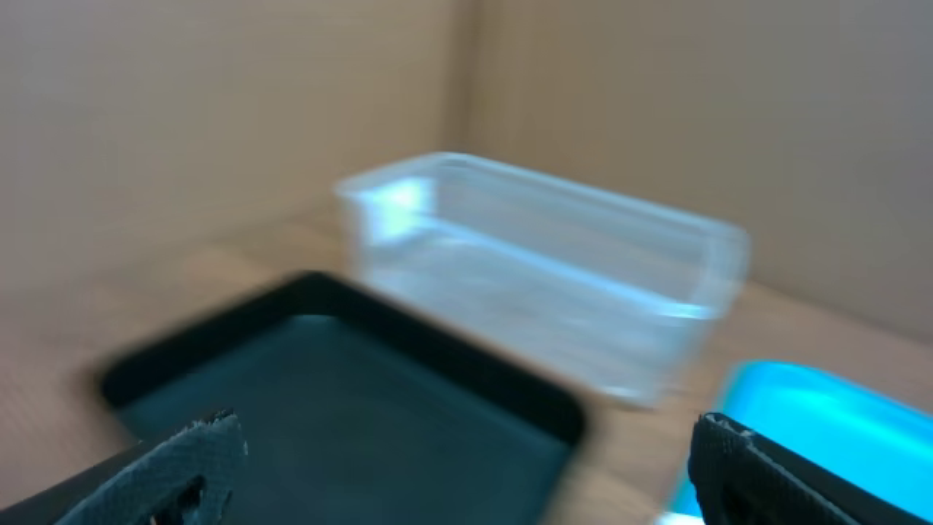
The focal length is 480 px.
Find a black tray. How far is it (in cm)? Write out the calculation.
Position in the image: (406, 430)
Edge pixels: (104, 398), (576, 398)
Size in pixels = 576 - 104 = 472 px
Physical size ≈ 30.0 cm
Depth = focal length * physical size / size in pixels = 480 * 30.0 / 472 = 30.5 cm
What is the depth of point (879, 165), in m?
0.46
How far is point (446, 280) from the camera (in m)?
0.41
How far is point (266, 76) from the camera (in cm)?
50.3
